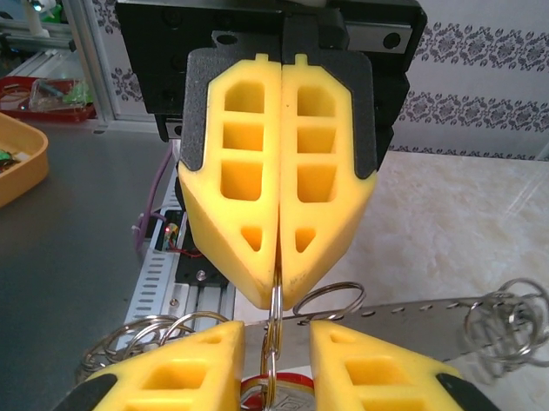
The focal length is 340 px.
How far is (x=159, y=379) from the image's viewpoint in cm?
6.9

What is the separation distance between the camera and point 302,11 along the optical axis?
107 millimetres

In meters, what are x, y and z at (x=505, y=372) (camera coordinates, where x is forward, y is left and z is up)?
(0.388, -0.267, -0.193)

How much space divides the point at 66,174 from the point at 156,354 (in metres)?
0.62

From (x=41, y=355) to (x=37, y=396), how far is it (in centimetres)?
4.3

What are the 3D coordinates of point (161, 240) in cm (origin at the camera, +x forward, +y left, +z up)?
(50.4, 16.6, -5.1)

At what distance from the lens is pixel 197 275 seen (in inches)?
17.97

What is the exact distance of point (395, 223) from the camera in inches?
22.47

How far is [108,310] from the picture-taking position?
1.367 feet

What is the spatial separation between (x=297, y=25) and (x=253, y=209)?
59 mm

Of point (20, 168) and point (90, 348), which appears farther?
point (20, 168)

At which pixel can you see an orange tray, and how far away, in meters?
(15, 169), 0.495 meters

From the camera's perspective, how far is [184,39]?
11.1 centimetres

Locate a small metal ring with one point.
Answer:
[276,301]

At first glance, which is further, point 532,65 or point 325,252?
point 532,65

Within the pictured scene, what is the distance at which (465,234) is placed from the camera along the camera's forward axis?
56.6cm

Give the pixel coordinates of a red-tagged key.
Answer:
(277, 397)

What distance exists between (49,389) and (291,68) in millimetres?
417

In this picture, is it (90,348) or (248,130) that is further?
(90,348)

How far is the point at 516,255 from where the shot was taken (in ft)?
1.78
